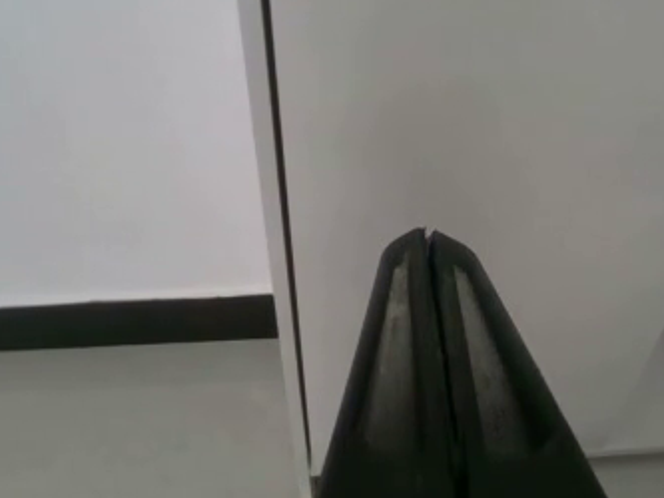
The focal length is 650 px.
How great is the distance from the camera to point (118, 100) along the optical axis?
2.014ft

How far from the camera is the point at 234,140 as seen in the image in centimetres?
64.3

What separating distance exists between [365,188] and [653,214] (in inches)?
6.36

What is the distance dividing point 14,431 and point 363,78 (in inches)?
25.59

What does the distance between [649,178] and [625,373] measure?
178mm

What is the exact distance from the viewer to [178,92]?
0.610 metres

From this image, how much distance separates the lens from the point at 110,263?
2.436 ft

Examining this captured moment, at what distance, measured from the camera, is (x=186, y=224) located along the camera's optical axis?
0.708 metres

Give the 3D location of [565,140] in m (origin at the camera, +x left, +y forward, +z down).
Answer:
(-0.112, 0.310, -0.052)

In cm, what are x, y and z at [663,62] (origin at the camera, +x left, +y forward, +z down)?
(-14.8, 28.6, -8.3)

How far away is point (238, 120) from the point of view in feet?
2.040

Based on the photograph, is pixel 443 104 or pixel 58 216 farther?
pixel 58 216

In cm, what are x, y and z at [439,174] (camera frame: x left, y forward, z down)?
(-5.2, 31.6, -3.6)

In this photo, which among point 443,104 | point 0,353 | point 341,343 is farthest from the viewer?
point 0,353

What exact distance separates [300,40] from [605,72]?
0.135 metres

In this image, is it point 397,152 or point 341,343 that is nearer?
point 397,152

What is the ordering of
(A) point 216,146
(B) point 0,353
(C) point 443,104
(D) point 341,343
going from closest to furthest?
(C) point 443,104 → (D) point 341,343 → (A) point 216,146 → (B) point 0,353

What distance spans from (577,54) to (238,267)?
0.526 metres

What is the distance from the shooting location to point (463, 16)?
10.42 inches

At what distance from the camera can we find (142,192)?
680 mm

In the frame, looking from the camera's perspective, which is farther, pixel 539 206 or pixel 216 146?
pixel 216 146

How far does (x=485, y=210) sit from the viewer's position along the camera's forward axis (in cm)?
33.4

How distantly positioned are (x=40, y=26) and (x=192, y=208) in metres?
0.213
